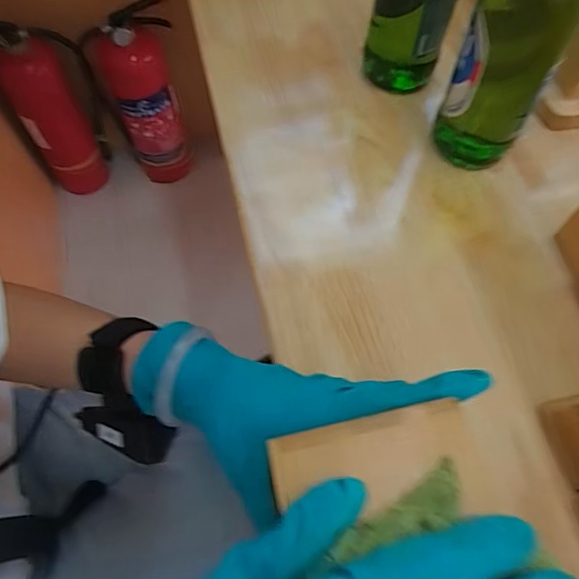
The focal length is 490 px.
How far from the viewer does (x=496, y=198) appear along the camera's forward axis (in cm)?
39.8

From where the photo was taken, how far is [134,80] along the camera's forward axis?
0.975 m

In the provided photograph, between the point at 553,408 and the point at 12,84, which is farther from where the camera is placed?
the point at 12,84

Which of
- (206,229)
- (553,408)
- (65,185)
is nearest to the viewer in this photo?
(553,408)

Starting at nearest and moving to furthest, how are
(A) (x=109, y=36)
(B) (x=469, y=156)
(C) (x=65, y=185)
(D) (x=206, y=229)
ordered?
1. (B) (x=469, y=156)
2. (A) (x=109, y=36)
3. (C) (x=65, y=185)
4. (D) (x=206, y=229)

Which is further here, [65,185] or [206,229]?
[206,229]

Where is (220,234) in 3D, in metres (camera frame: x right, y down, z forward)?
(-0.188, -0.152, 1.341)

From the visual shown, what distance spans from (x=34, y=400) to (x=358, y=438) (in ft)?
1.350

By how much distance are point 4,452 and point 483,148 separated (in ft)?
1.560

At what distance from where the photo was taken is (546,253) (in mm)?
380

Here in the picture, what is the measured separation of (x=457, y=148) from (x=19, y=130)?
97.3cm

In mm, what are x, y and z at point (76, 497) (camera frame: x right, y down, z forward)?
(-191, 186, 453)

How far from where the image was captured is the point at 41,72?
3.128ft

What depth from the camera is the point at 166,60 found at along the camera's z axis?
1.026 metres

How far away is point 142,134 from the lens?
1.097 m

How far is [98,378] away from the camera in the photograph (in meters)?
0.343

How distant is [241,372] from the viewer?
0.307m

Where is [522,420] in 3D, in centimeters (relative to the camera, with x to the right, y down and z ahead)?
(15.2, 8.5, 32.2)

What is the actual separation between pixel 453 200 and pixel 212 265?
1.045 meters

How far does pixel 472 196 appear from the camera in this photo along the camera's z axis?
39.9 cm

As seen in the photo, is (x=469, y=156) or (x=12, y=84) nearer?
(x=469, y=156)

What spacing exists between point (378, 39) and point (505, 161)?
0.527 feet

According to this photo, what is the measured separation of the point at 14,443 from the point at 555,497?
1.404 ft
